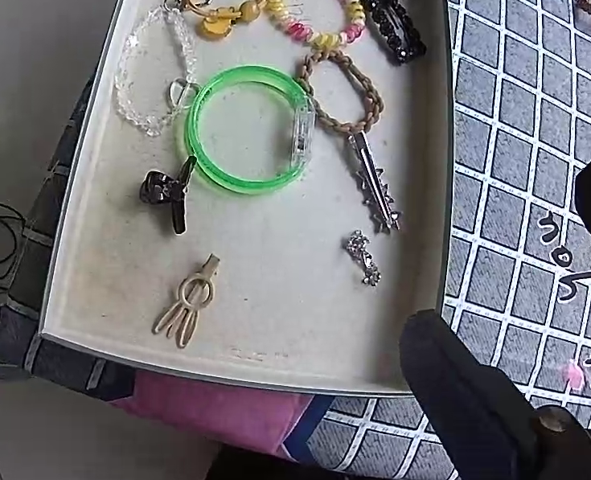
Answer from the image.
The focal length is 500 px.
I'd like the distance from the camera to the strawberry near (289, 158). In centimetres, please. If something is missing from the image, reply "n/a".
n/a
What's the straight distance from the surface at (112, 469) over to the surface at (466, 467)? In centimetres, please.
Roughly 84.9 cm
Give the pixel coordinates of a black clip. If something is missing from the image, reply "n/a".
(384, 14)
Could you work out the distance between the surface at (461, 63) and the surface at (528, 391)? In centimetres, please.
Roughly 24.0 cm
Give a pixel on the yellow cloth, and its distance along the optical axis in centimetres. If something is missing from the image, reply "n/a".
n/a
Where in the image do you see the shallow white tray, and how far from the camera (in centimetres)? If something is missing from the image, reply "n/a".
(432, 134), 31.0 cm
